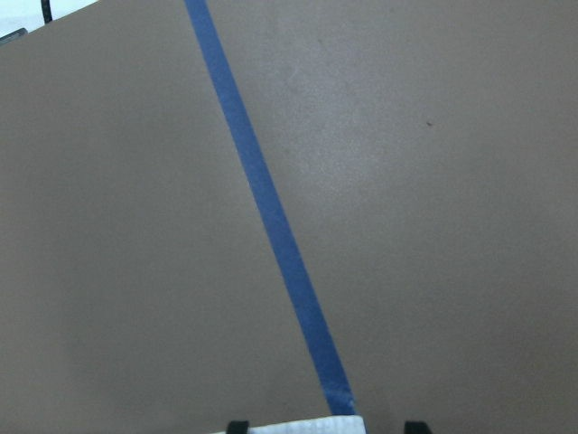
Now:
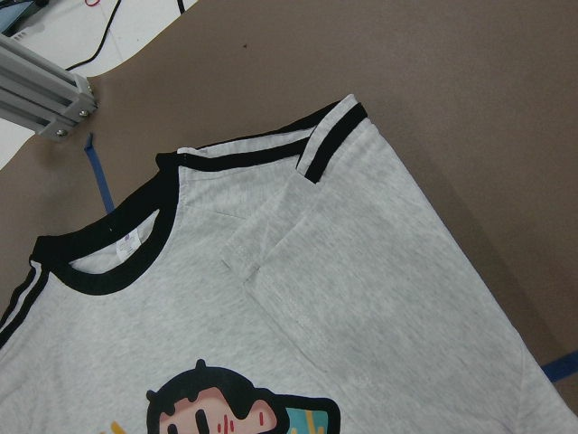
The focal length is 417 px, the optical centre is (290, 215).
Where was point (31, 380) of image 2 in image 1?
out of view
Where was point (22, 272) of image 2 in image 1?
out of view
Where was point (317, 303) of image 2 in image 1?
out of view
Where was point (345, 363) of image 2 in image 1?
out of view
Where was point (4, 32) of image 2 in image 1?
out of view
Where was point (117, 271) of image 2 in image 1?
out of view
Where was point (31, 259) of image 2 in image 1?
out of view
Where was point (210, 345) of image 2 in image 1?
out of view
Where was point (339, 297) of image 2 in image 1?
out of view
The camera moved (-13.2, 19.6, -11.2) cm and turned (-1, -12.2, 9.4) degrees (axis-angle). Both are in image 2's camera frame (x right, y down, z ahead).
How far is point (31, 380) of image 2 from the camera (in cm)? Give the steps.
Match in image 1: out of view, so can't triangulate
Depth ≈ 38.7 cm
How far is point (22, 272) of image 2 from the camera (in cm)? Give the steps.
Match in image 1: out of view, so can't triangulate
Depth ≈ 42.2 cm
